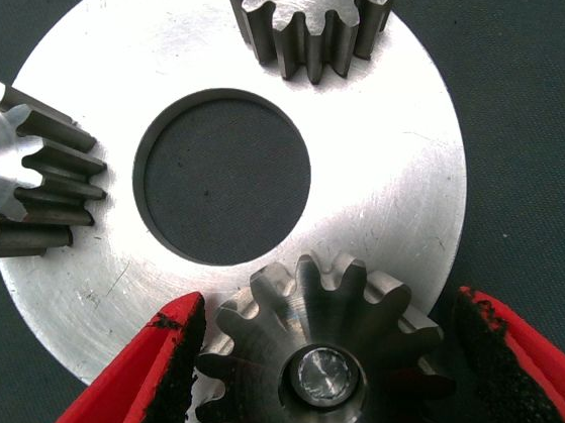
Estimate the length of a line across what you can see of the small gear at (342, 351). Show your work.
Actual size ≈ 4.6 cm
Endpoints: (206, 351), (429, 351)
Size in the image = 429 − 206 = 223 px
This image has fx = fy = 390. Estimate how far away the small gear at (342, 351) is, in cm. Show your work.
Distance from the camera = focal length × actual size / size in the image = 390 × 4.6 / 223 = 8.0 cm
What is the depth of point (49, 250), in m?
0.11
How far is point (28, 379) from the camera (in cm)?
11.1
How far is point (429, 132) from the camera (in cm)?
10.7
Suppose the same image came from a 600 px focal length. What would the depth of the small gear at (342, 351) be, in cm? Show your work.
Distance from the camera = focal length × actual size / size in the image = 600 × 4.6 / 223 = 12.4 cm
